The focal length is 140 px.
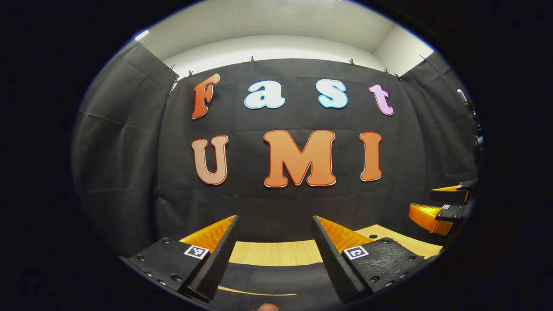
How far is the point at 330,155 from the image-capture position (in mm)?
697

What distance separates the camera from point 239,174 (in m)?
0.73

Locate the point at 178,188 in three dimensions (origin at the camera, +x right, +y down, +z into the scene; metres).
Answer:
(-0.645, 0.217, 0.731)

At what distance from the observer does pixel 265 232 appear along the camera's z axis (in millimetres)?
717

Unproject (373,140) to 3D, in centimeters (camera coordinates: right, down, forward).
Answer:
(57.8, -12.9, 67.3)

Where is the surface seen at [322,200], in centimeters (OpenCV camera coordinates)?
(24.9, 25.3, 69.3)

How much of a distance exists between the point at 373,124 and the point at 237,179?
35.50 inches

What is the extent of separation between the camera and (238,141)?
737mm

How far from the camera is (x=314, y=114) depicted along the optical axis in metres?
0.73

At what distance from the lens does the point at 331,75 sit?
2.401 feet

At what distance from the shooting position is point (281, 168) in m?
0.71

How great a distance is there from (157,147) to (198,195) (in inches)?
20.41

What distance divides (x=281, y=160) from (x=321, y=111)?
39.5 centimetres

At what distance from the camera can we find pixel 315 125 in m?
0.72

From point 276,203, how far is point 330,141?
1.601ft

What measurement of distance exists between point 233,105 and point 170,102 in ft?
1.91

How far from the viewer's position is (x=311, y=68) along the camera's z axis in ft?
2.42

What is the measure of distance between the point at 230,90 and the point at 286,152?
0.57 metres
